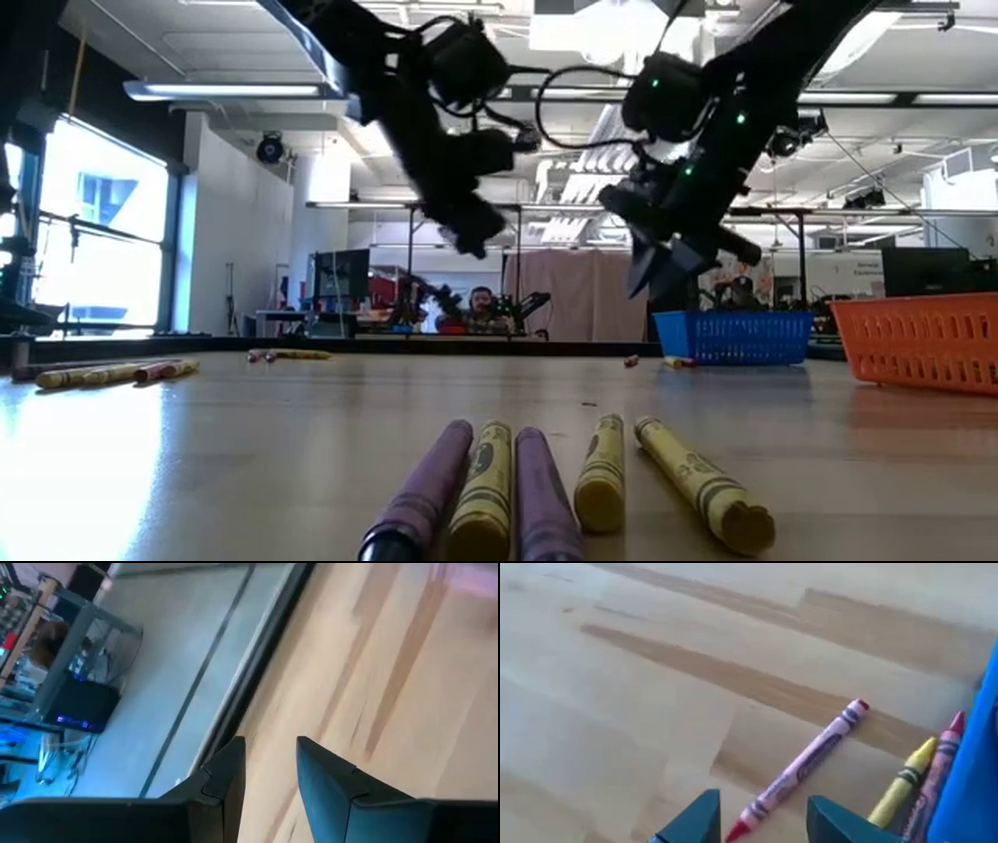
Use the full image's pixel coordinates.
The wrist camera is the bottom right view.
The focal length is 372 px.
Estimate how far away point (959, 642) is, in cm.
17.9
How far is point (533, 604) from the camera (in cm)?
23.5
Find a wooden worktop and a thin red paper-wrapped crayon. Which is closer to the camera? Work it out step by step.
Wooden worktop: pixel (537, 710), depth ≈ 21.5 cm
Thin red paper-wrapped crayon: pixel (800, 770), depth ≈ 17.7 cm
Depths: 17.7 < 21.5
Closer: thin red paper-wrapped crayon
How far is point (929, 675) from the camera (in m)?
0.18
